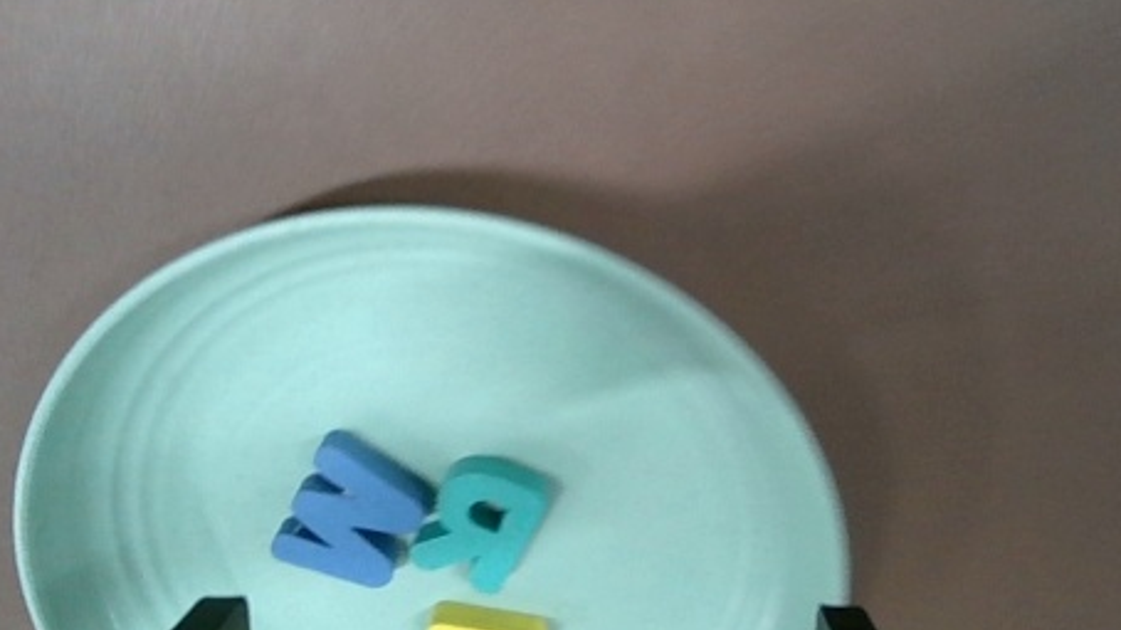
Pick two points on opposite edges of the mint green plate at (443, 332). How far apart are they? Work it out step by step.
True size ≈ 19.6 cm
Opposite edges: (16, 541), (843, 541)
Size in pixels = 843 - 16 = 827 px
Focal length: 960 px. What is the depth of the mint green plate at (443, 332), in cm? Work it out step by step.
Distance from the camera = focal length · true size / size in pixels = 960 · 19.6 / 827 = 22.8 cm
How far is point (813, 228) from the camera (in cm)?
22.2
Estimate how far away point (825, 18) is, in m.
0.205
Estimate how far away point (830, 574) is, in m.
0.225
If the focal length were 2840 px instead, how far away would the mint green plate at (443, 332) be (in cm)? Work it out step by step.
Distance from the camera = focal length · true size / size in pixels = 2840 · 19.6 / 827 = 67.3 cm
